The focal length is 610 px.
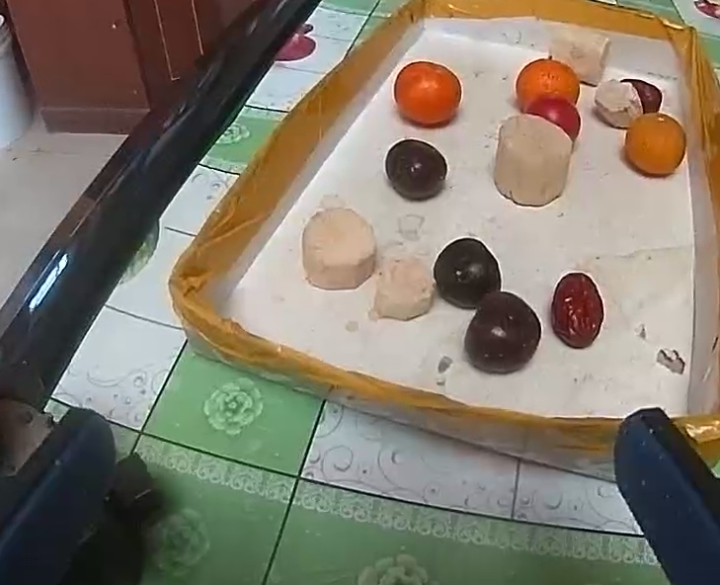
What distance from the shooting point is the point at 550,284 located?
0.771 feet

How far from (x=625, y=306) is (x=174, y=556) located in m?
0.19

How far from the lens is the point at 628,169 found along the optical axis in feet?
0.93

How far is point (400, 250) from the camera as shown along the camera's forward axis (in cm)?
24.9

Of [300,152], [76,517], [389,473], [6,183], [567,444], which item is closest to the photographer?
[76,517]

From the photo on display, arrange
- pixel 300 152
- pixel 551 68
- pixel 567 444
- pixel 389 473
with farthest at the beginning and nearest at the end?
pixel 551 68
pixel 300 152
pixel 389 473
pixel 567 444

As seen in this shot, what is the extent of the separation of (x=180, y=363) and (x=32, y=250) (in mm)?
1341

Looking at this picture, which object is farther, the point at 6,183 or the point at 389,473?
the point at 6,183

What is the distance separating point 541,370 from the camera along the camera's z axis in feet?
0.68

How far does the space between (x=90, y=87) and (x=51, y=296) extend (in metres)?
1.55

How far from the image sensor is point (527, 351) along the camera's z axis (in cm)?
20.0

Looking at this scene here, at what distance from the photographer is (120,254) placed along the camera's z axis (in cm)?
24.7

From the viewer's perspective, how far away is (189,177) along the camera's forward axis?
11.22 inches

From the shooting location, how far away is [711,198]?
0.24 m

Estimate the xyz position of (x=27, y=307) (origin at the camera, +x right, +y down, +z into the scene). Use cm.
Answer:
(-13.9, 0.9, 22.8)

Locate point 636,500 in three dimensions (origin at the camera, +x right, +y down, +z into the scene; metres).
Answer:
(0.049, 0.038, 0.096)

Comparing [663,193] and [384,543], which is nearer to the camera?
[384,543]

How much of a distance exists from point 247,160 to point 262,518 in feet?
0.60

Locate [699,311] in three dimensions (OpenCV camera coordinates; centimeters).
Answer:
(13.4, 1.0, 21.3)

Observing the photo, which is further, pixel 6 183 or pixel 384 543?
pixel 6 183

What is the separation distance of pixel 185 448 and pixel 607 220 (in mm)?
201

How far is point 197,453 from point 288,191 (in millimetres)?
120

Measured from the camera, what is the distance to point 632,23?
1.066 ft
